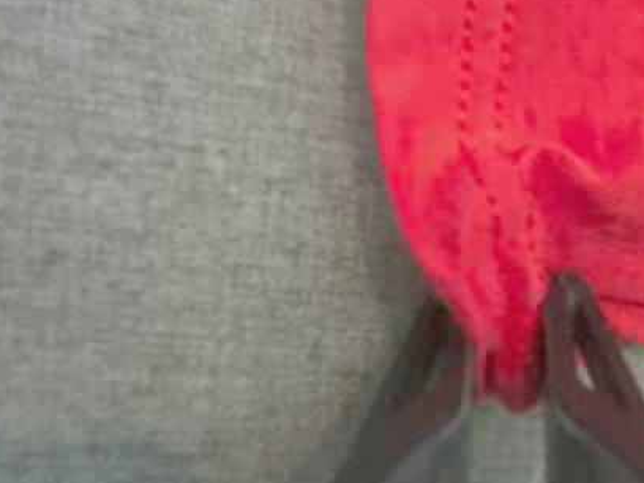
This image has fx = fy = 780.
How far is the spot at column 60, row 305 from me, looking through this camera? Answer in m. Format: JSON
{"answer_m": 0.091}
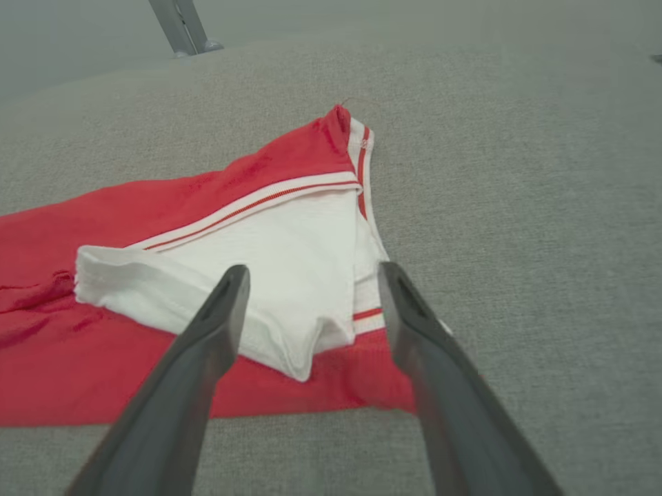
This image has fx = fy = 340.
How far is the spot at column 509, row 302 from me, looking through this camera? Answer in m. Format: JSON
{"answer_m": 0.176}
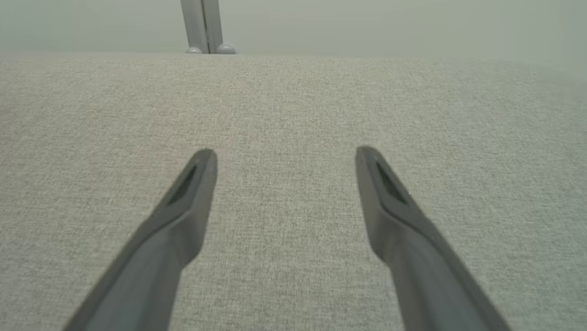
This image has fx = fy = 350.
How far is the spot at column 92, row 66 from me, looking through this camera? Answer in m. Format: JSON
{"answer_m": 0.354}
